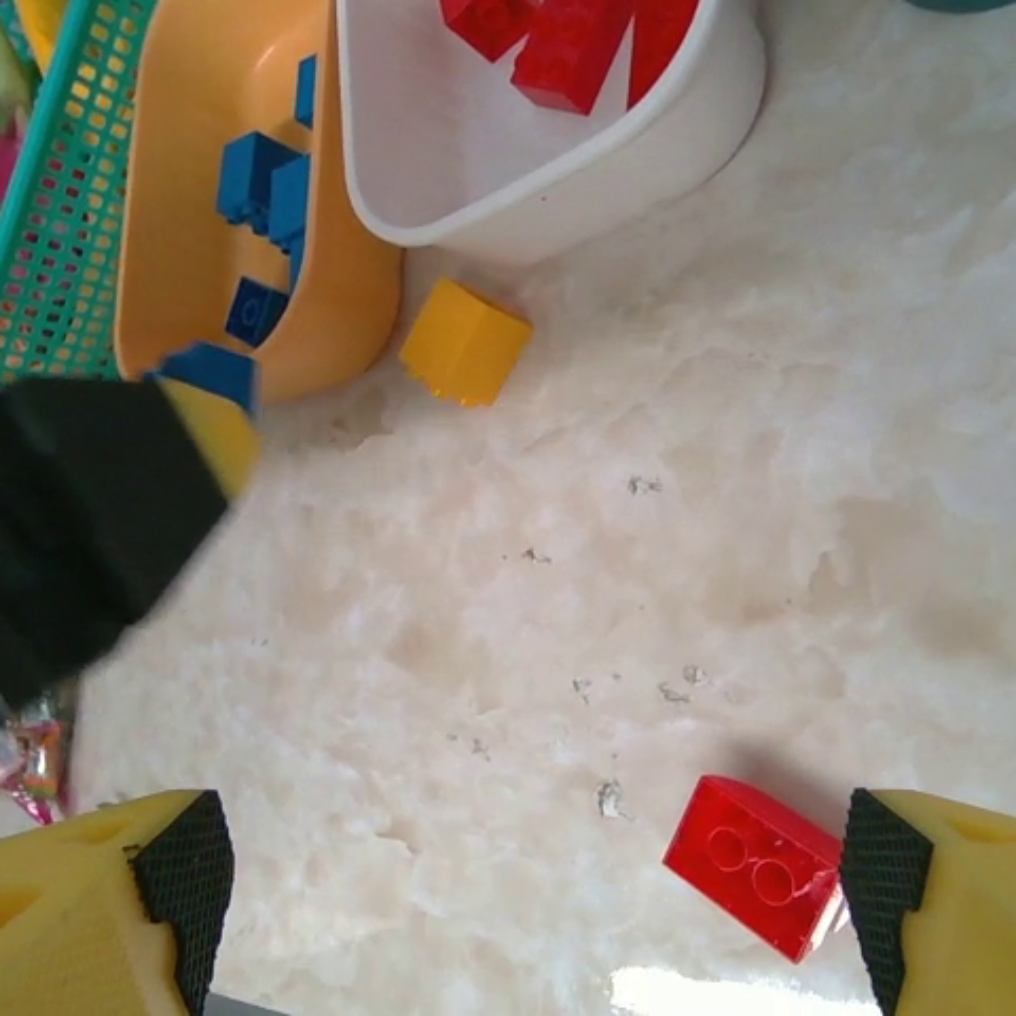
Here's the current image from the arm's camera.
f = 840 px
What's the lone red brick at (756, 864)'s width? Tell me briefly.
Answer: For the lone red brick at (756, 864), the width is 3.5 centimeters.
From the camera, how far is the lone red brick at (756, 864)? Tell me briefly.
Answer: Looking through the camera, the lone red brick at (756, 864) is about 24.4 centimeters away.
